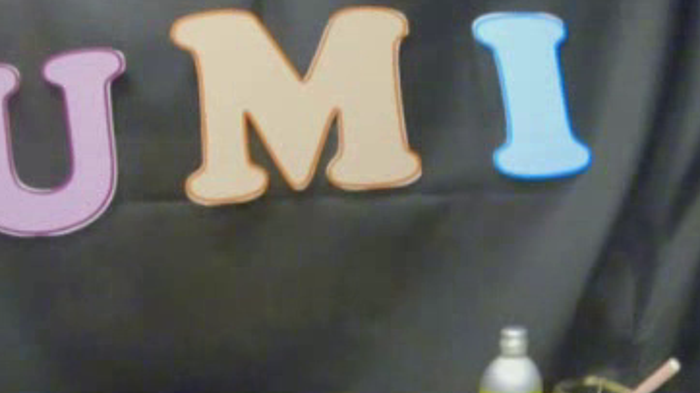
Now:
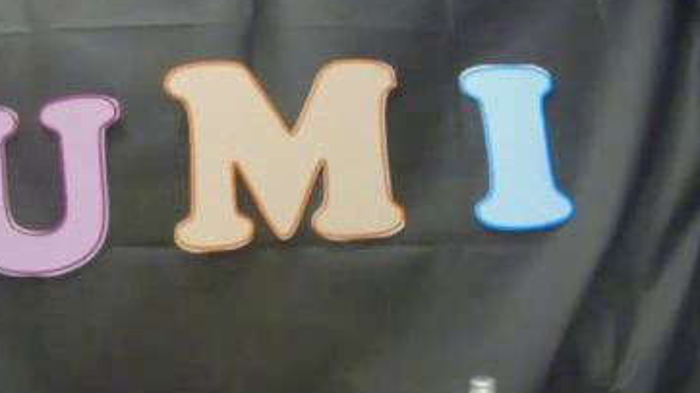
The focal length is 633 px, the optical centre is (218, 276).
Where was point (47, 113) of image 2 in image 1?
[50, 68]
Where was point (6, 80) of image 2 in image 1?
[7, 37]
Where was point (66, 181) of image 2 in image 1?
[72, 136]
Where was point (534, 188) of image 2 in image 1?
[551, 136]
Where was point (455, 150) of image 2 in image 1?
[470, 98]
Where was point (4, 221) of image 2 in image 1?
[10, 180]
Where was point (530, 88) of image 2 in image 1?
[544, 36]
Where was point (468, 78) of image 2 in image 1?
[481, 26]
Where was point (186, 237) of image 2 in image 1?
[198, 189]
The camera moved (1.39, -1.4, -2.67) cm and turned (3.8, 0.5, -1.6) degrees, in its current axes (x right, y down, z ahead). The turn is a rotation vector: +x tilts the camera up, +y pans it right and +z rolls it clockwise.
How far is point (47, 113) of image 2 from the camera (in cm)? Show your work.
Match in image 1: (50, 68)
Lens distortion: too large to triangulate
Estimated depth: about 91.5 cm
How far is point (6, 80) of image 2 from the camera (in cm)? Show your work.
Match in image 1: (7, 37)
Lens distortion: too large to triangulate
Estimated depth: about 91.5 cm
